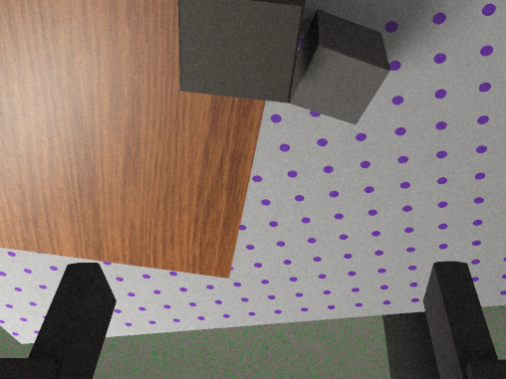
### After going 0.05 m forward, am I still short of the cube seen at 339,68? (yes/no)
yes

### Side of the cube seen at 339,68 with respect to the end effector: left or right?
For the cube seen at 339,68, it's right.

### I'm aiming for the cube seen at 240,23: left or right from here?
Pretty sure it's left.

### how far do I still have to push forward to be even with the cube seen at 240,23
Close to 0.094 m.

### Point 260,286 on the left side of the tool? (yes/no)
yes

